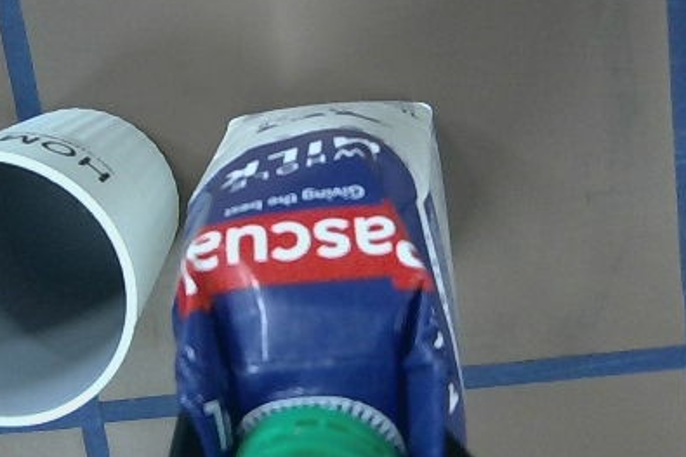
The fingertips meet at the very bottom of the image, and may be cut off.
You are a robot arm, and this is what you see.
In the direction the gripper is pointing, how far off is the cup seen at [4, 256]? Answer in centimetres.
Measured along the approach axis, the fingertips are short of the cup seen at [4, 256] by 15.1 cm.
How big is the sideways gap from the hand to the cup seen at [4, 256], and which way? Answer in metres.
The side-to-side move that centers the gripper on the cup seen at [4, 256] is 0.107 m to the left.
